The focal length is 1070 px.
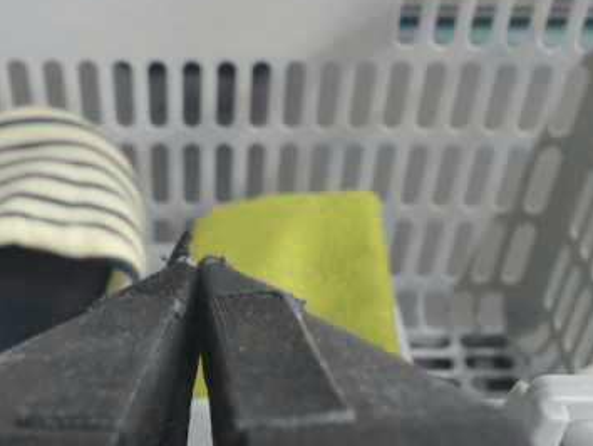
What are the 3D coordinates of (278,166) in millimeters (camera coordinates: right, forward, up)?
(-9, 555, 29)

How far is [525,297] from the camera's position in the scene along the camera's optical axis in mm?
593

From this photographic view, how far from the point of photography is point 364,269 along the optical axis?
0.448m

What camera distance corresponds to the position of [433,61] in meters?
0.517

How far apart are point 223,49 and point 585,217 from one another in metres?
0.195

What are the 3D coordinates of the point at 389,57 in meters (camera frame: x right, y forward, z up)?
(0.044, 0.513, 0.079)

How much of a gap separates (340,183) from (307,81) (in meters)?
0.067

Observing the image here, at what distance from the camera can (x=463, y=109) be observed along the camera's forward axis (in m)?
0.550

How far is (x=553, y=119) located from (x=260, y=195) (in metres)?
0.154

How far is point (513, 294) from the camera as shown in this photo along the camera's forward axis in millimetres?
600

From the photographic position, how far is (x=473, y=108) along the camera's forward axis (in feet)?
1.765

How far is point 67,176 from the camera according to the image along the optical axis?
0.453 m

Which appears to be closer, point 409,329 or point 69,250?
point 69,250

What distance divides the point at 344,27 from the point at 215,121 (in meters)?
0.079

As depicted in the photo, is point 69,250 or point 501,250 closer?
point 69,250

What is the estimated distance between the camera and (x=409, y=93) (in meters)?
0.530

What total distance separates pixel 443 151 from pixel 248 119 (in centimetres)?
10.8

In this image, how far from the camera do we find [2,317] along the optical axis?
0.424m

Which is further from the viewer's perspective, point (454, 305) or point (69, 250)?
point (454, 305)

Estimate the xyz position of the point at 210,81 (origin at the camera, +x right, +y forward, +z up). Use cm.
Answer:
(-4.2, 51.3, 6.8)

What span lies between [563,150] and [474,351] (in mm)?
118
